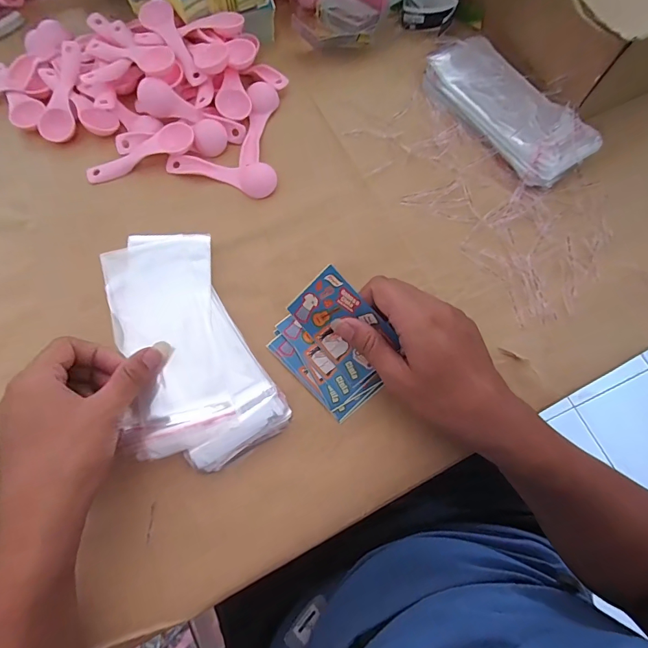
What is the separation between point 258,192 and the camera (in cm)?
38.8

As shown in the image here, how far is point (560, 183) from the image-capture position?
39.4 centimetres

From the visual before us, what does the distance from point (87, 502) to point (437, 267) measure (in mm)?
332

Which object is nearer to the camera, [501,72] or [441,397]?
[441,397]

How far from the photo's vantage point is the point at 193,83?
1.317 feet

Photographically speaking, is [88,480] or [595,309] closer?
[88,480]

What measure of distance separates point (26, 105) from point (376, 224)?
0.391 metres

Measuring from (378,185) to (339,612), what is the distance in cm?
41.9

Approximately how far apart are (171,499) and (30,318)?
0.205 metres

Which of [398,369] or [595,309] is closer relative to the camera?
[398,369]

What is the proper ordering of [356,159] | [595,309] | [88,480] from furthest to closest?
[356,159], [595,309], [88,480]

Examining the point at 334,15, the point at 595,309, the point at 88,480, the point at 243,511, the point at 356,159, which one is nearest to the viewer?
the point at 88,480

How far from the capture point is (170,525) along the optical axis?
29.5cm

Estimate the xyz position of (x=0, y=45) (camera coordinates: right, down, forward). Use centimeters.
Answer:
(-38.2, -33.0, 46.0)

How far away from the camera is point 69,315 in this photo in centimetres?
34.4

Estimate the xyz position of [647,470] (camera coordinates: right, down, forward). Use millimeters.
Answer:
(1028, 466, 1237)

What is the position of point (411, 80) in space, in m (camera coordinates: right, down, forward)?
(0.099, -0.276, 0.440)

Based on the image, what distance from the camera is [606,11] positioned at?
58.4cm

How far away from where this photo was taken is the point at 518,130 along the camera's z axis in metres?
0.397

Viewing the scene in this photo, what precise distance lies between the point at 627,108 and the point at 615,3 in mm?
187

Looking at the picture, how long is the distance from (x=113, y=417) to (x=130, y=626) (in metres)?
0.148

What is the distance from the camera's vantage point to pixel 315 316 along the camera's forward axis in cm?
33.4

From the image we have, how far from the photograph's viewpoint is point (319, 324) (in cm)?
33.5
